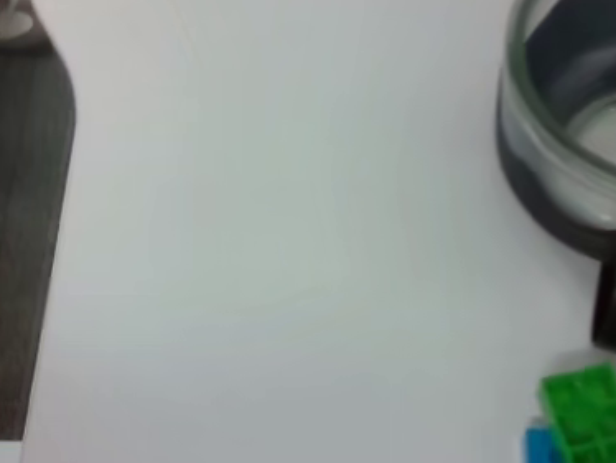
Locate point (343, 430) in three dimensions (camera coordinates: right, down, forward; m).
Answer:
(0.009, 0.048, 0.240)

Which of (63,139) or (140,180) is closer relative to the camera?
(140,180)

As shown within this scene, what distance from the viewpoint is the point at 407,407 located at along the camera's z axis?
241mm

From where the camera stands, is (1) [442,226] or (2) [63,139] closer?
(1) [442,226]

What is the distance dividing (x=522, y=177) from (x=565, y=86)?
3.7 centimetres

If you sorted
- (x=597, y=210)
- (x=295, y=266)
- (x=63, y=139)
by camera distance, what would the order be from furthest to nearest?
1. (x=63, y=139)
2. (x=295, y=266)
3. (x=597, y=210)

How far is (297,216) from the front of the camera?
0.266 m

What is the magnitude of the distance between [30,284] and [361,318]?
98.8 cm

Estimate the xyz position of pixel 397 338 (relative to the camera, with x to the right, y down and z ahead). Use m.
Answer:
(0.022, 0.027, 0.249)

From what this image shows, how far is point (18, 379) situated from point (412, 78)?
941 mm

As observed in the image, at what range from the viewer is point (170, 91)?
28.7 cm

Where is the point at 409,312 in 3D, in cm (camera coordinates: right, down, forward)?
(2.5, 2.0, 25.1)

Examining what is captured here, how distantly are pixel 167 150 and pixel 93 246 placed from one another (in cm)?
3.4

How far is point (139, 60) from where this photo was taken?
0.960 feet

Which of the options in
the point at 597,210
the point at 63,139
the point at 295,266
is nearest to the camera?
the point at 597,210

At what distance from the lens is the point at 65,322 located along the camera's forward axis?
25.9cm

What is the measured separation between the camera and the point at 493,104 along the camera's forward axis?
0.274m

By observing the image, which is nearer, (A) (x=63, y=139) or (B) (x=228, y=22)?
(B) (x=228, y=22)

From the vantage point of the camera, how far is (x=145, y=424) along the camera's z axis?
0.807 ft

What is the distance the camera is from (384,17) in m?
0.291

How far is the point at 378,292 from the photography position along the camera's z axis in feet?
0.834

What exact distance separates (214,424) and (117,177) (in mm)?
76

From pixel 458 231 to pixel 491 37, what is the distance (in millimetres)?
61
